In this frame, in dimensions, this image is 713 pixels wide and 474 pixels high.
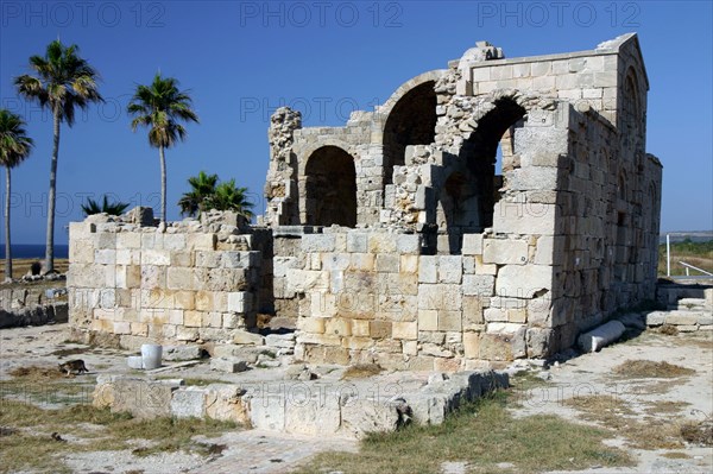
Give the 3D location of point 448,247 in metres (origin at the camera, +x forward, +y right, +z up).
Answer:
(16.39, 2.02, -0.24)

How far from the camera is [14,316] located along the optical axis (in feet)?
57.6

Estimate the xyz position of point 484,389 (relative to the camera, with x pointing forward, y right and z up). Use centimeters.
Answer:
(890, 152, -181)

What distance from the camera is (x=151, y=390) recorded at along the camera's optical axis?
8359 mm

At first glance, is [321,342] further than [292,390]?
Yes

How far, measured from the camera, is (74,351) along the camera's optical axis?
14102 mm

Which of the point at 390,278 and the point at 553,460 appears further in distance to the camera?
the point at 390,278

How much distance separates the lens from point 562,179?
11.6 meters

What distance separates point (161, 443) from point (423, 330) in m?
5.31

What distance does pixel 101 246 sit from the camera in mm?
14852

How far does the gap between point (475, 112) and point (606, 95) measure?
2.71m

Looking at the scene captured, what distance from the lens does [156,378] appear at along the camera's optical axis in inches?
446

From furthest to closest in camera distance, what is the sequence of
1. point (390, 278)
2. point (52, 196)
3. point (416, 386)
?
point (52, 196) → point (390, 278) → point (416, 386)

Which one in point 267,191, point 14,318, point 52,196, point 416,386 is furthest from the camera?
point 52,196

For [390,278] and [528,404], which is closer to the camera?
[528,404]

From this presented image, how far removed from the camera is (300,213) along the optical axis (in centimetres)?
2395

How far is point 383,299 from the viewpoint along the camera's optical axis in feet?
39.4

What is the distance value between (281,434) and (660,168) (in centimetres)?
1645

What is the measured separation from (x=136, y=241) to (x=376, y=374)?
582 cm

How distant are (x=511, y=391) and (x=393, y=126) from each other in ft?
47.4

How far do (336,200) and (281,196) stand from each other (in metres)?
2.52

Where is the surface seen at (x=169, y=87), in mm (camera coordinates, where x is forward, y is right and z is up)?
(31844, -7991, 6393)

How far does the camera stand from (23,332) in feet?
54.7
